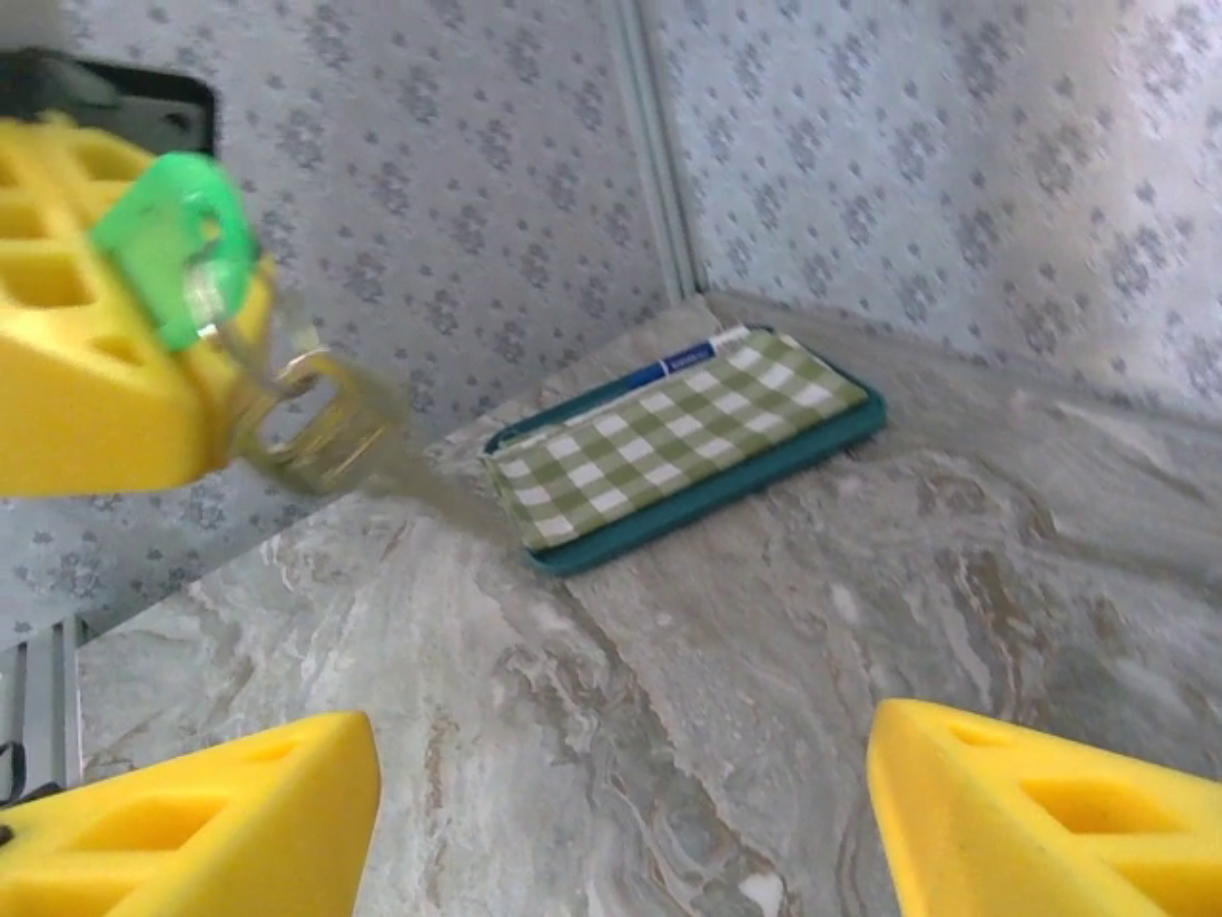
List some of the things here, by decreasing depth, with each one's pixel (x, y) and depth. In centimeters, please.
1. blue and white pen: [709, 348], 72.4 cm
2. green checkered cloth: [560, 484], 62.1 cm
3. teal tray: [825, 440], 57.7 cm

